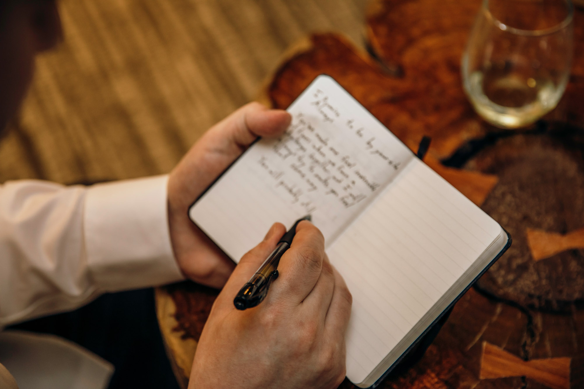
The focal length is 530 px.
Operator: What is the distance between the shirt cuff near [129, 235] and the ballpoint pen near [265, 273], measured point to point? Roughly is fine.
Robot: 17 centimeters
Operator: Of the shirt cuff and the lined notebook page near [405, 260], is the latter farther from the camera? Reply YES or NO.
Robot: NO
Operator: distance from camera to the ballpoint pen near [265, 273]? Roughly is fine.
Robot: 32 centimeters
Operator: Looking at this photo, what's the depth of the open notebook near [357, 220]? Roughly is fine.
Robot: 38 centimeters
